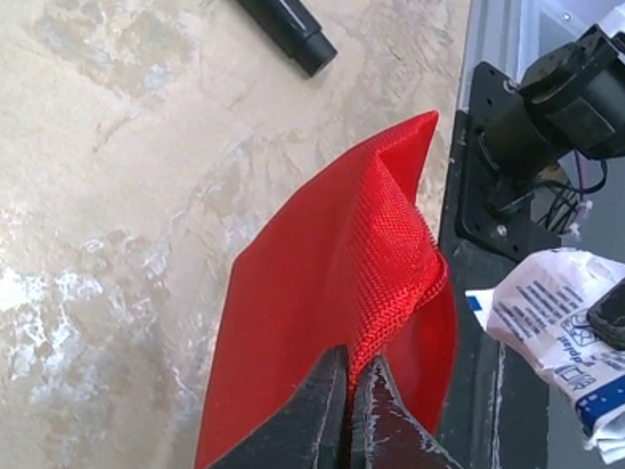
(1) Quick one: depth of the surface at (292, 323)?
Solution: It's 17.1 centimetres away.
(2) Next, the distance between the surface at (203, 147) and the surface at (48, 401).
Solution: About 17.4 centimetres apart.
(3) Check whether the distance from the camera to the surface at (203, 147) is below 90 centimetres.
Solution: yes
